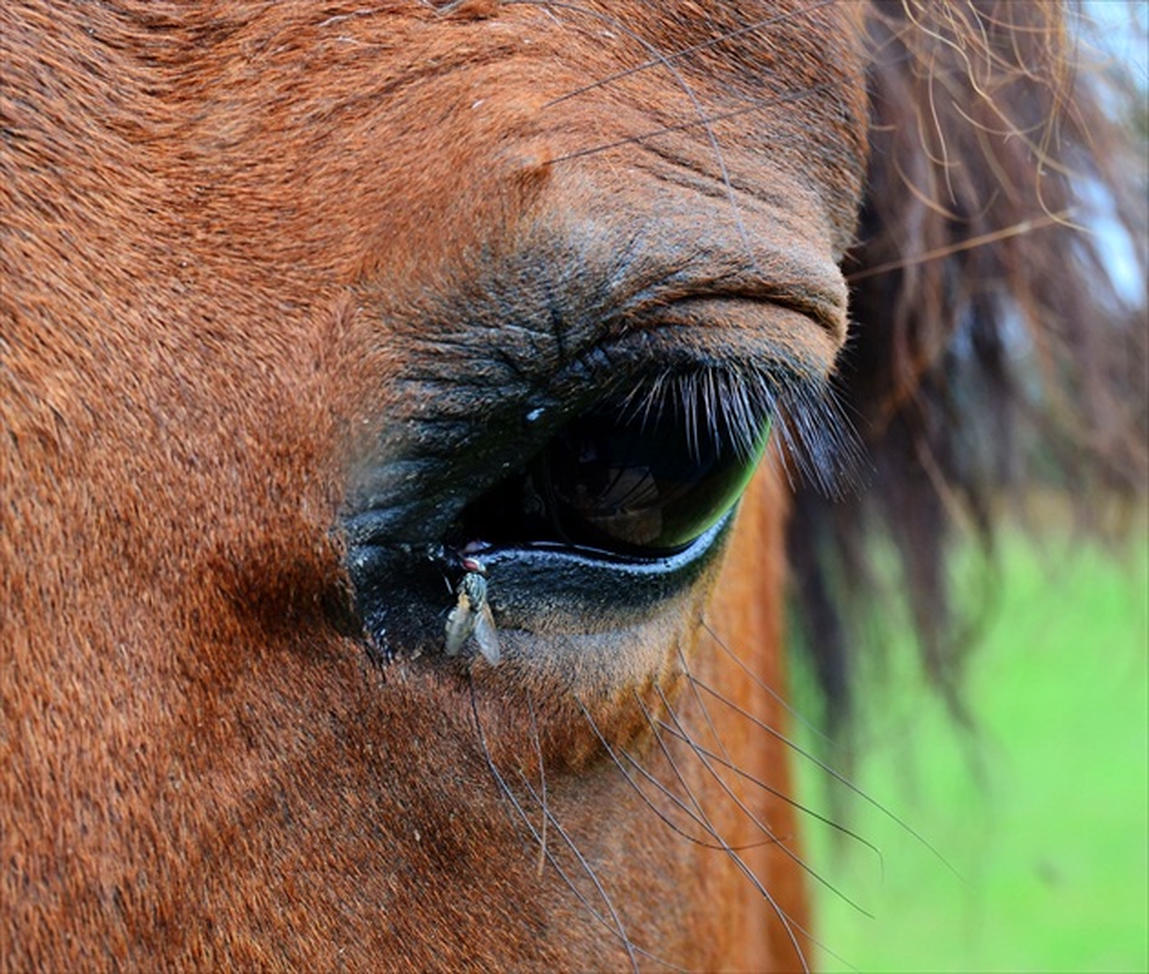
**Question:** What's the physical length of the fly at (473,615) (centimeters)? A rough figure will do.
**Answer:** 1cm.

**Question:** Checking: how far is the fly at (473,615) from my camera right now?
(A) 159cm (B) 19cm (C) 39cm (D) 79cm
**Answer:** B

